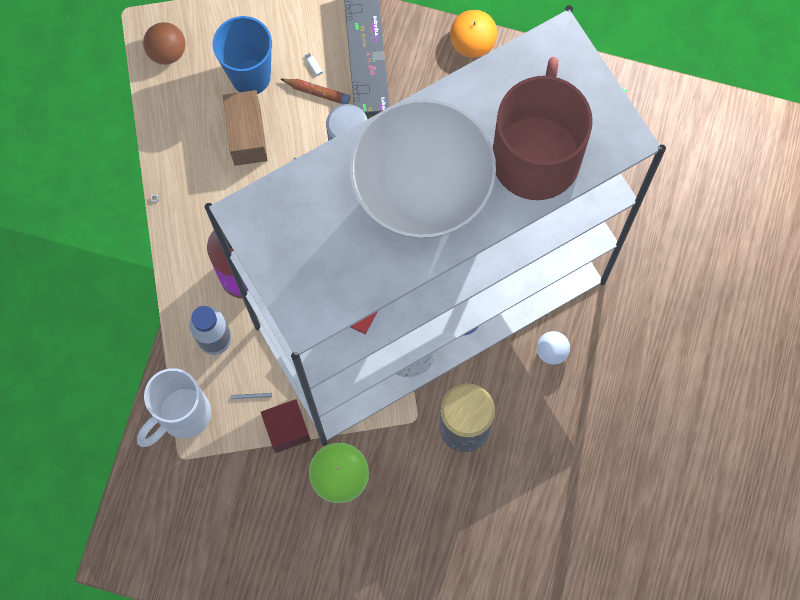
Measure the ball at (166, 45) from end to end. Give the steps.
Actual size ≈ 5.6 cm
Opposite edges: (149, 28), (179, 58)
Size in the image = √((179 − 149)² + (58 − 28)²) = 42 px
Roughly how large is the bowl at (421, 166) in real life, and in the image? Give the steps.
Actual size ≈ 13.7 cm
Opposite edges: (372, 118), (472, 217)
Size in the image = √((472 − 372)² + (217 − 118)²) = 141 px
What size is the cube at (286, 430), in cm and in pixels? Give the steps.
Actual size ≈ 5.6 cm
Opposite edges: (278, 405), (292, 446)
Size in the image = √((292 − 278)² + (446 − 405)²) = 43 px
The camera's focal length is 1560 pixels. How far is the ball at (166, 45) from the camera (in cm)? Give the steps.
Distance = focal length × actual size ÷ size in the image = 1560 × 5.6 ÷ 42 = 208.0 cm
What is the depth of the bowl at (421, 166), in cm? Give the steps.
Distance = focal length × actual size ÷ size in the image = 1560 × 13.7 ÷ 141 = 151.6 cm
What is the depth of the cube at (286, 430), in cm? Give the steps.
Distance = focal length × actual size ÷ size in the image = 1560 × 5.6 ÷ 43 = 203.2 cm
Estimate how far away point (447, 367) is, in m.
2.013
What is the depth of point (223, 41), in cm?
205.1
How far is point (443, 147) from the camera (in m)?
1.551
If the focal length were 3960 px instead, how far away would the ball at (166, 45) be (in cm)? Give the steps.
Distance = focal length × actual size ÷ size in the image = 3960 × 5.6 ÷ 42 = 528.0 cm
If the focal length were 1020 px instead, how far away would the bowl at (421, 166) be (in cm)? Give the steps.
Distance = focal length × actual size ÷ size in the image = 1020 × 13.7 ÷ 141 = 99.1 cm
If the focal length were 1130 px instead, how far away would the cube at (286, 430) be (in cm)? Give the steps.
Distance = focal length × actual size ÷ size in the image = 1130 × 5.6 ÷ 43 = 147.2 cm
